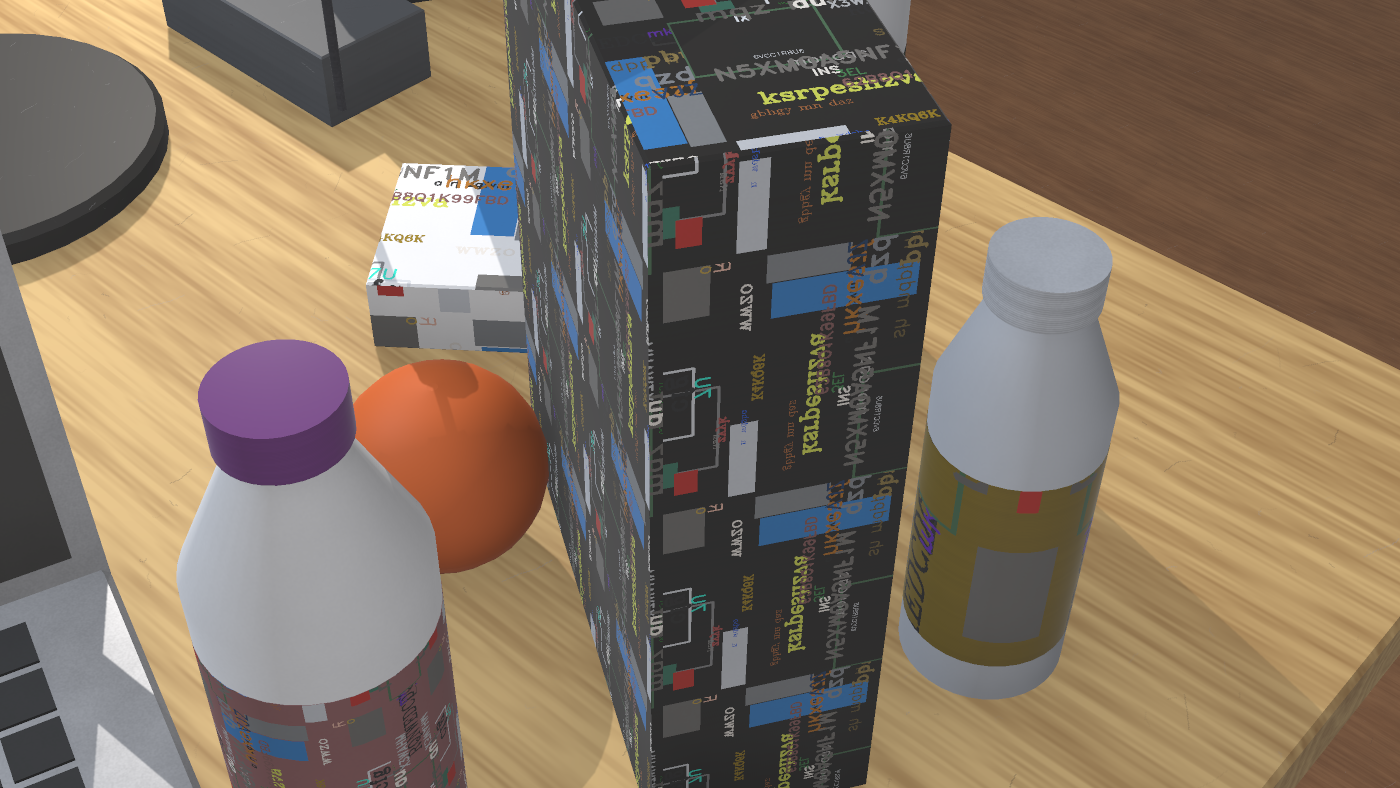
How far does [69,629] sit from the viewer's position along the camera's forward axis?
508 mm

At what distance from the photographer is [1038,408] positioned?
0.438m

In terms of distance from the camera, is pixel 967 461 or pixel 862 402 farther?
pixel 967 461

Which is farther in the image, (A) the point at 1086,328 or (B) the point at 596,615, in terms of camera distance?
(B) the point at 596,615

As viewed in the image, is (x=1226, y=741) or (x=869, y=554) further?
(x=1226, y=741)

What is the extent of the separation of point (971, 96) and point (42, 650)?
1.956 m

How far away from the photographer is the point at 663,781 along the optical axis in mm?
459

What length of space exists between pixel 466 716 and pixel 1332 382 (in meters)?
0.320

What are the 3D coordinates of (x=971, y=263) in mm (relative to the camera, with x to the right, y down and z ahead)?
(101, -48, 659)

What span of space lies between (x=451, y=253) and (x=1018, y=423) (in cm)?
24.5

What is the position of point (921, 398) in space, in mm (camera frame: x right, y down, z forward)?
(75, 2, 603)

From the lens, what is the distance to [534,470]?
1.697ft

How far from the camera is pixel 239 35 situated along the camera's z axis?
73.3 cm

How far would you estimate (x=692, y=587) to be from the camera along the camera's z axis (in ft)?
1.348

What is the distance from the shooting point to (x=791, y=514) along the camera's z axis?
40.3cm

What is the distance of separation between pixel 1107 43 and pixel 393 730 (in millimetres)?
2194

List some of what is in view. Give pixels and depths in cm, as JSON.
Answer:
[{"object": "ball", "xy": [459, 454], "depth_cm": 50.0}]

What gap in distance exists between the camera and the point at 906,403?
0.390 meters
